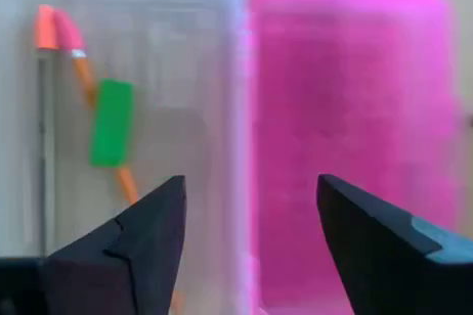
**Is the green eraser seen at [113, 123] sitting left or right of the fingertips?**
To line up with the green eraser seen at [113, 123], the gripper must shift left.

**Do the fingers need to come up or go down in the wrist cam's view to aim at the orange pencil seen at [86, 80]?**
Pointing the TCP at the orange pencil seen at [86, 80] means moving it in the image up.

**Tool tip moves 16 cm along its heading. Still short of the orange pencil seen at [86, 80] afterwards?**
Nope

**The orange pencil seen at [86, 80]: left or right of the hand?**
The orange pencil seen at [86, 80] lies to the gripper's left.

